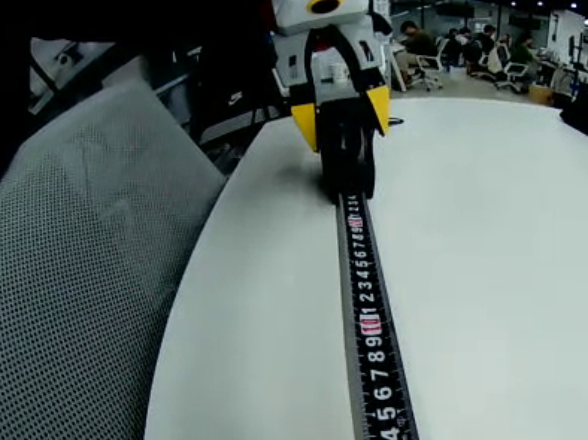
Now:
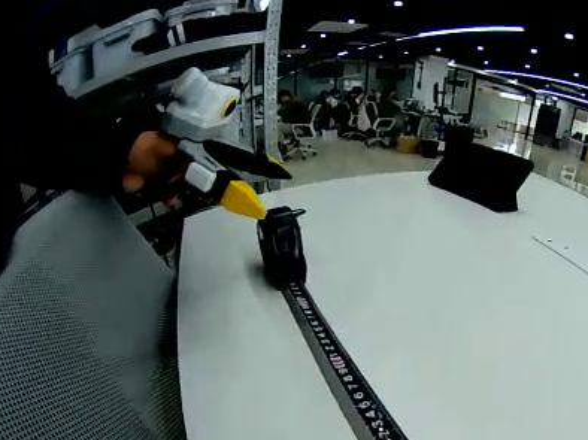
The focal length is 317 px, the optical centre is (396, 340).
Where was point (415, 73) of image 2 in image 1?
[550, 25]
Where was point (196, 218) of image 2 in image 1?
[275, 124]
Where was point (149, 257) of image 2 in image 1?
[196, 158]
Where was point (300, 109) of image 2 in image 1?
[427, 42]
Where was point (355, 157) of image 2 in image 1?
[484, 97]
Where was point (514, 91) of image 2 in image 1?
out of view
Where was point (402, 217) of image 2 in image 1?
[524, 145]
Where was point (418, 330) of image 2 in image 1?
[519, 297]
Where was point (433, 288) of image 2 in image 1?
[553, 239]
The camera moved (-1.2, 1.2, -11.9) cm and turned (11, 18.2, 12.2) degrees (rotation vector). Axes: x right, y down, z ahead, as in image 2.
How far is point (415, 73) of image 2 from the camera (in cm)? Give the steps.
Match in image 1: (550, 25)
Lens distortion: too large to triangulate
Depth by eye ~ 426.3 cm
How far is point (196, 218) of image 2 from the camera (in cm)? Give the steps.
Match in image 1: (275, 124)
Lens distortion: too large to triangulate
Depth by eye ~ 53.9 cm
